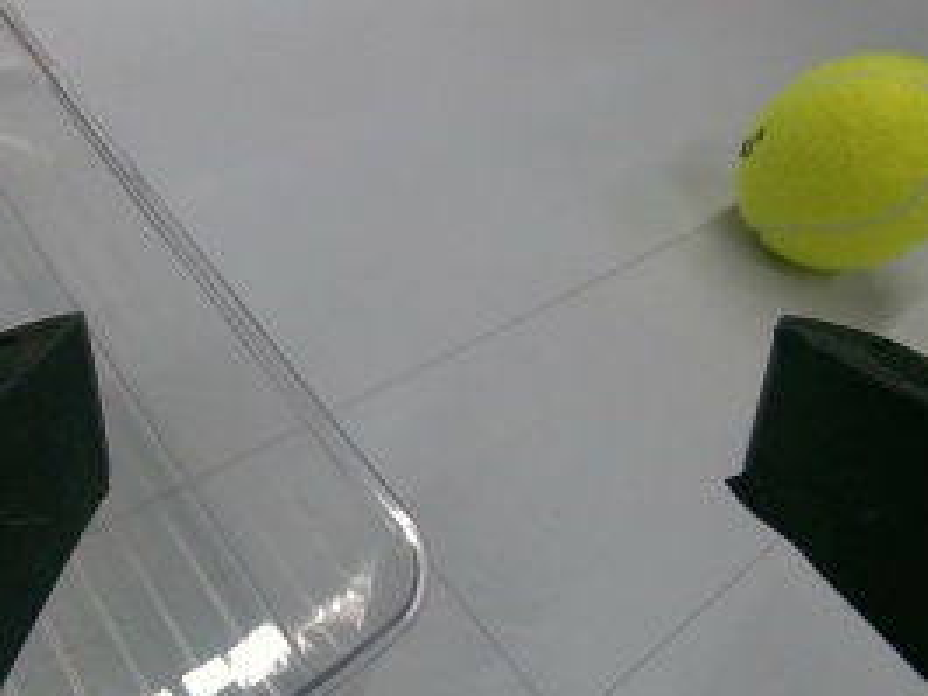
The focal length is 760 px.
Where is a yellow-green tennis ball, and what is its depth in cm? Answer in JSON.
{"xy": [859, 155], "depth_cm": 22.0}
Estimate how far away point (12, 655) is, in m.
0.077
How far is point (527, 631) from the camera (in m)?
0.166
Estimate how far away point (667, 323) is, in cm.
23.5
